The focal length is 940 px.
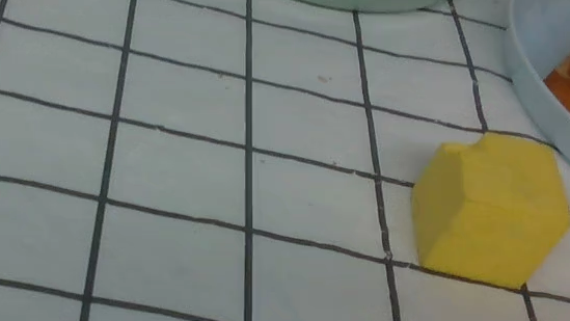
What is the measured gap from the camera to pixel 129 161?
32.9cm

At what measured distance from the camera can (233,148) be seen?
0.354 meters

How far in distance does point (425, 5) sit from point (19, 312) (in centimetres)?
26.7

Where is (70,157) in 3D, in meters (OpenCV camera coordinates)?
(-0.074, -0.001, 0.319)

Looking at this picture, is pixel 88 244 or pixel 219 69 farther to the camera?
pixel 219 69

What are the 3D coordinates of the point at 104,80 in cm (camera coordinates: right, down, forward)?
(-7.0, -3.1, 35.9)

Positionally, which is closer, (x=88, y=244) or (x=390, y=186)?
(x=88, y=244)

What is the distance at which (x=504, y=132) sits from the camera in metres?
0.413

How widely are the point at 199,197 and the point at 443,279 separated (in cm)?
8.9

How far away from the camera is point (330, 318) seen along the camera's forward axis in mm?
306

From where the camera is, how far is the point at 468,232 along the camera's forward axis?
31.8 centimetres

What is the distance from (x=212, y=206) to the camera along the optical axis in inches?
12.85

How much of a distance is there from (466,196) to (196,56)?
0.136 meters

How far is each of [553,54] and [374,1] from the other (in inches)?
3.80

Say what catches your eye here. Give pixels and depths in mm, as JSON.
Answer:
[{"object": "yellow block", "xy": [489, 209], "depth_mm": 313}]

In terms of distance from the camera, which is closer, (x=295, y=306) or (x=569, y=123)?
(x=295, y=306)

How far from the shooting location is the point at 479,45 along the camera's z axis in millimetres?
458

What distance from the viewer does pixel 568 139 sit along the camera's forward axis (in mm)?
399
